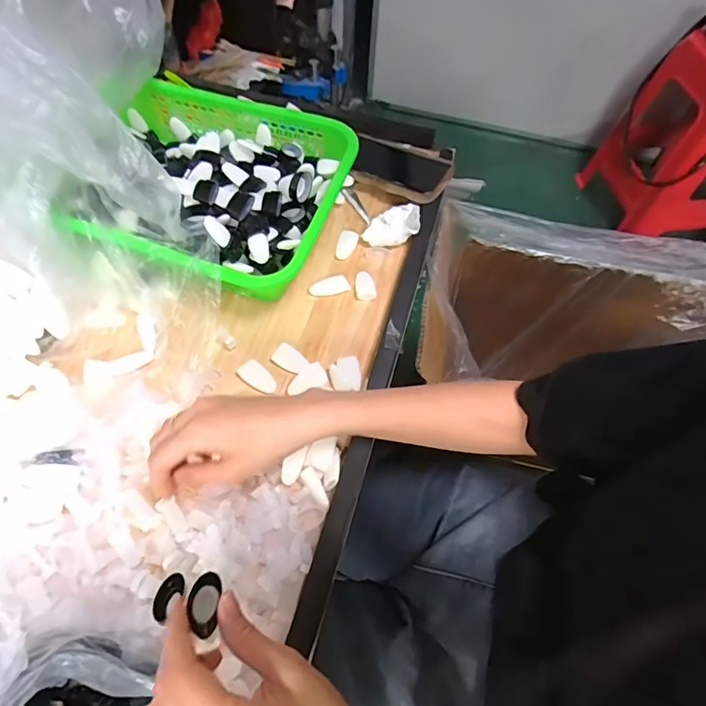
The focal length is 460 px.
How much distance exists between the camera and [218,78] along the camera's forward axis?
1295 millimetres

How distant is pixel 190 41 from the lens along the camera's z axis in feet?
4.484

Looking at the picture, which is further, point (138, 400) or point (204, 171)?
point (204, 171)

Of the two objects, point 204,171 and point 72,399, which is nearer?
point 72,399

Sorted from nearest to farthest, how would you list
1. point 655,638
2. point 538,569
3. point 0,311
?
point 655,638, point 538,569, point 0,311

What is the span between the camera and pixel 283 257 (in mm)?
534

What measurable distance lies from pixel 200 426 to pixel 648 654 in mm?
365

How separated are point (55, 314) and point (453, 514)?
0.460 m

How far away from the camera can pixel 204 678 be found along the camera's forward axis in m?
0.238

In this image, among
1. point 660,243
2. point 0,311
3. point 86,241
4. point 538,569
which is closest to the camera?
point 538,569

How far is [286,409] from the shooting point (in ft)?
1.192

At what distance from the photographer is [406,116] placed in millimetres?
2008

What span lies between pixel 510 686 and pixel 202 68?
1558 millimetres

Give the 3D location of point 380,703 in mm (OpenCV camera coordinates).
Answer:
(25, 321, 418)

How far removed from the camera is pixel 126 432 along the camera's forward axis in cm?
44.8

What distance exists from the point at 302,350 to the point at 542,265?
419 mm

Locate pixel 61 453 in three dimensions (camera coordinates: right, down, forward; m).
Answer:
(-0.261, 0.090, 0.410)

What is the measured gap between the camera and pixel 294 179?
0.539 meters

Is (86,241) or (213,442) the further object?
(86,241)

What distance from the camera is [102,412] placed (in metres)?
0.452

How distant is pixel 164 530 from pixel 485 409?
0.996ft

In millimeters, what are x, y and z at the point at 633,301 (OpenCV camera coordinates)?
(432, -80, 706)

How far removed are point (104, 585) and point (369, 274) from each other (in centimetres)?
41.7
